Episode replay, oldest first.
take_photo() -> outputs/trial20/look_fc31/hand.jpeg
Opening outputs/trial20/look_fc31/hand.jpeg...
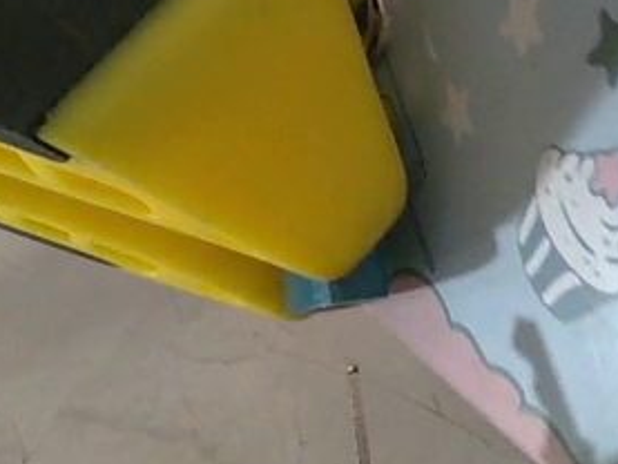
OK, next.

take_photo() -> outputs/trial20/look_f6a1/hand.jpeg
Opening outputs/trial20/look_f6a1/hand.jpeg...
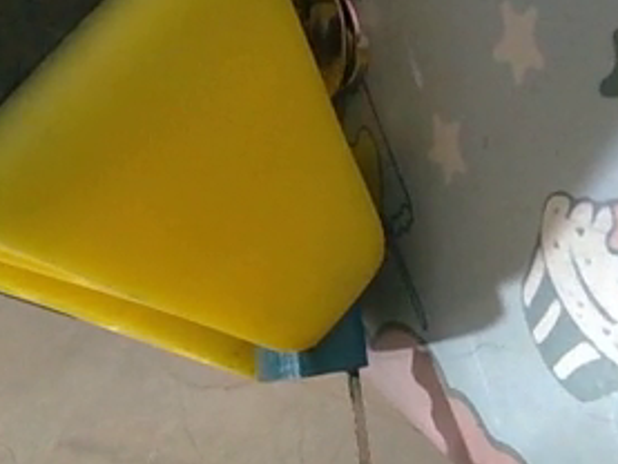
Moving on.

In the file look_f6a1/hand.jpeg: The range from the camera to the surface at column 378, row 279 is 0.102 metres.
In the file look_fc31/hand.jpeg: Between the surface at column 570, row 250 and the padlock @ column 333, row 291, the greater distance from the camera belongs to the padlock @ column 333, row 291.
